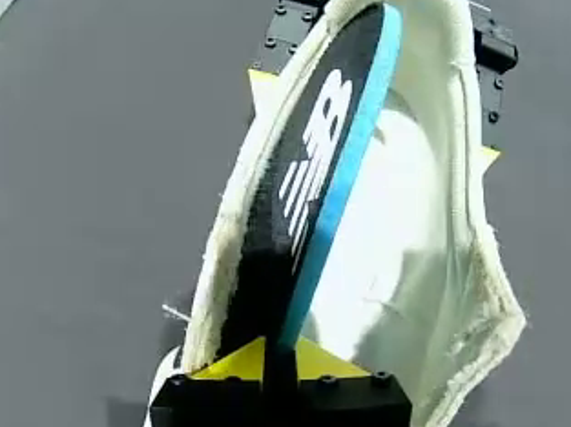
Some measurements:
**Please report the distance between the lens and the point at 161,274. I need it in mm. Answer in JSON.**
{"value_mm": 187}

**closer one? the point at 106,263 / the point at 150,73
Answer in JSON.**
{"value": "point at 106,263"}

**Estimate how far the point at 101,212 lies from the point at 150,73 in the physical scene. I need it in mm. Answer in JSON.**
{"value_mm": 95}

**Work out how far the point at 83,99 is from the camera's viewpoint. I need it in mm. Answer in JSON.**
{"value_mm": 222}

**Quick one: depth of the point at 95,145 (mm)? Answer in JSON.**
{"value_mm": 211}

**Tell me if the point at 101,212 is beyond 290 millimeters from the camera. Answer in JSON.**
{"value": false}

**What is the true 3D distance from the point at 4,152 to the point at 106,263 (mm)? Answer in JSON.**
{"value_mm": 121}

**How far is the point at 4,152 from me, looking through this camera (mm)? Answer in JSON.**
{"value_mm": 212}

